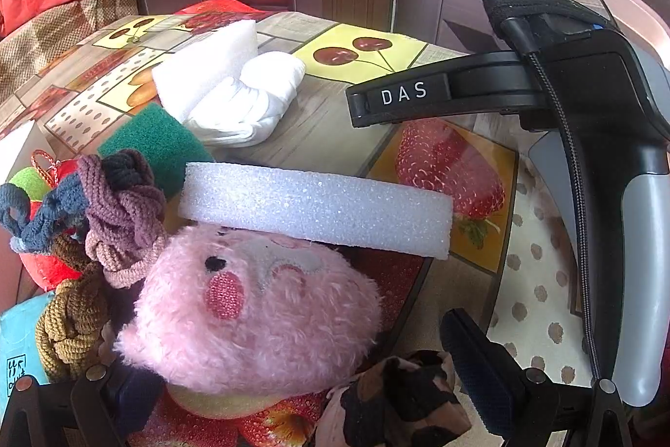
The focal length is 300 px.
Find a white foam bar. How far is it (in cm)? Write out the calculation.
Location: (314, 208)
Edge pixels: (312, 240), (322, 173)
Size in the image = sqrt((322 - 312)^2 + (240 - 173)^2) = 68 px
Physical size ≈ 2.2 cm
Distance from the camera = focal length * physical size / size in the image = 300 * 2.2 / 68 = 9.7 cm
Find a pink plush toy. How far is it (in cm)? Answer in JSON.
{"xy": [251, 310], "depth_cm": 7.5}
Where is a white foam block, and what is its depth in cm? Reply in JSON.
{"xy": [207, 66], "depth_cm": 16.4}
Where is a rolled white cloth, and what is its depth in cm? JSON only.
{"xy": [251, 105], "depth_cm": 14.8}
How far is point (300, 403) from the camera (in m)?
0.096
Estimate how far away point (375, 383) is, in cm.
6.9
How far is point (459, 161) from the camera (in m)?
0.164
